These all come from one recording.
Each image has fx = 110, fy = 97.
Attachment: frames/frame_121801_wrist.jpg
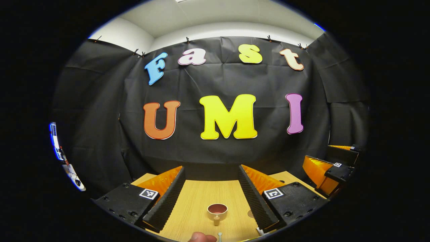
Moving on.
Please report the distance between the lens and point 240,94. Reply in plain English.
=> Around 58.6 centimetres.
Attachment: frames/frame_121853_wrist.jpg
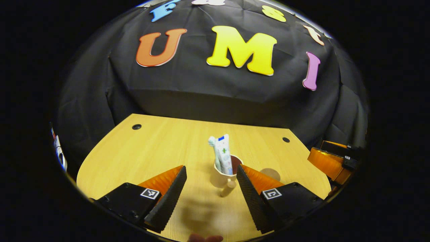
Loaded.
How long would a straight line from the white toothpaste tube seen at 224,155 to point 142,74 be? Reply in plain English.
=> Around 58.3 centimetres, point to point.
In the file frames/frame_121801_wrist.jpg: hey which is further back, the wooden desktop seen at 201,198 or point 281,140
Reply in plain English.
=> point 281,140
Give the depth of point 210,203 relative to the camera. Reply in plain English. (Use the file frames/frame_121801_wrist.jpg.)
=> That's 37.9 centimetres.
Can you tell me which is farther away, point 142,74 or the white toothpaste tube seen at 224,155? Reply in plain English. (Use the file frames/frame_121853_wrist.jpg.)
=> The more distant is point 142,74.
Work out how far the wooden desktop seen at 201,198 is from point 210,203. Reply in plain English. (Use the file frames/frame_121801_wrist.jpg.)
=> I'd say 6.0 centimetres.
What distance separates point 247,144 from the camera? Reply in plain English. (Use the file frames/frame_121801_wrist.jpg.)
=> Point 247,144 sits about 57.2 centimetres away.
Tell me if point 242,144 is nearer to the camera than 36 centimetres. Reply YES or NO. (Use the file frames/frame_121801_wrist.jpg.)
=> NO
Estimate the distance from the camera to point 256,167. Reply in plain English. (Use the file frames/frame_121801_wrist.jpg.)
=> Close to 57.5 centimetres.
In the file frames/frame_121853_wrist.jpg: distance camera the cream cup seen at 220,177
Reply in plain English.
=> Roughly 21.7 centimetres.
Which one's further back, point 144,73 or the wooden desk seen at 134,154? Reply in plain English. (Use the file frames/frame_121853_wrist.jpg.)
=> That would be point 144,73.
